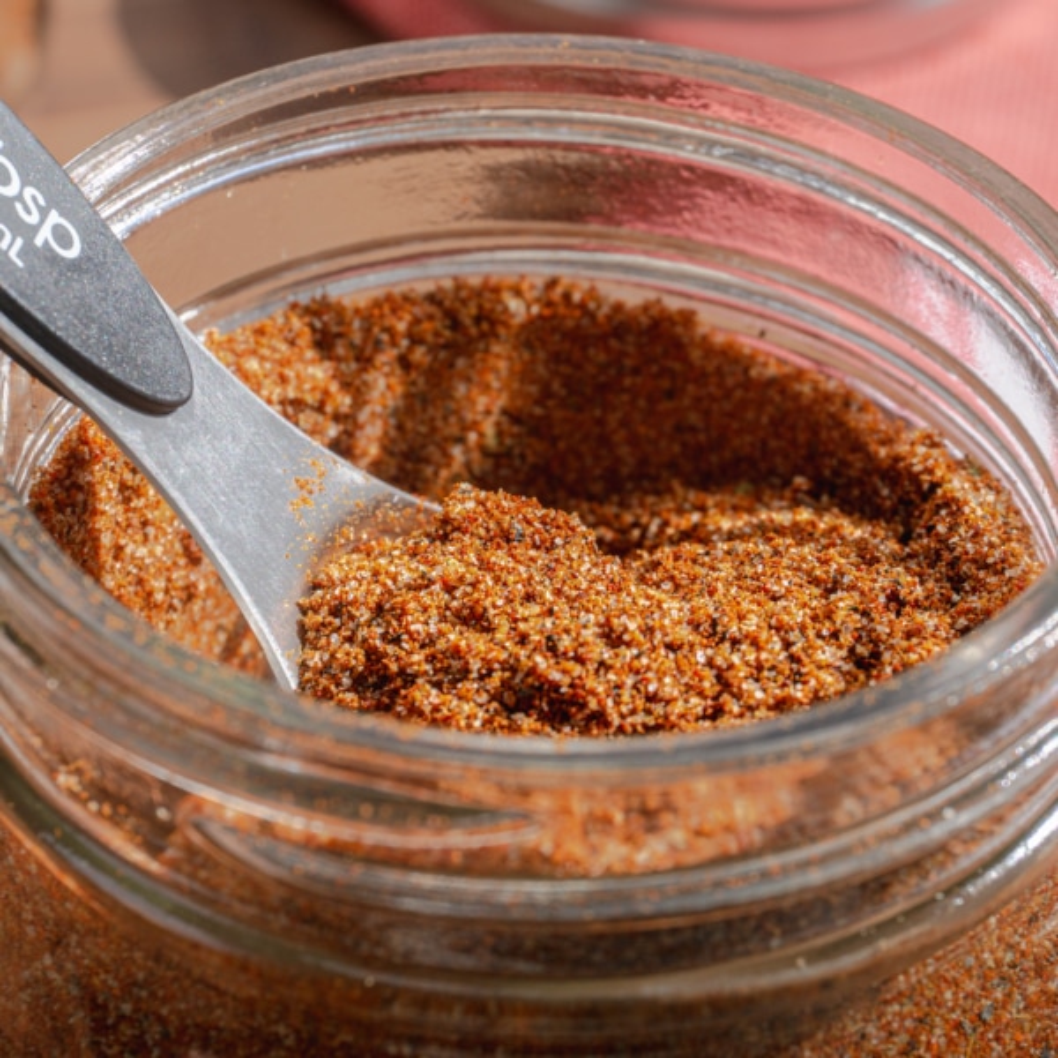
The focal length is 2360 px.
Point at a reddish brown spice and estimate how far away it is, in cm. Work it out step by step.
Location: (612, 542)
Endpoints: (48, 478), (1035, 556)
Span in pixels = √((1035 − 48)² + (556 − 478)²) = 990 px
Actual span ≈ 7.0 cm
Distance = focal length × actual span / span in pixels = 2360 × 7.0 / 990 = 16.7 cm
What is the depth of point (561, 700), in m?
0.15
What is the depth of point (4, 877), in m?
0.15
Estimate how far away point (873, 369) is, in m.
0.18
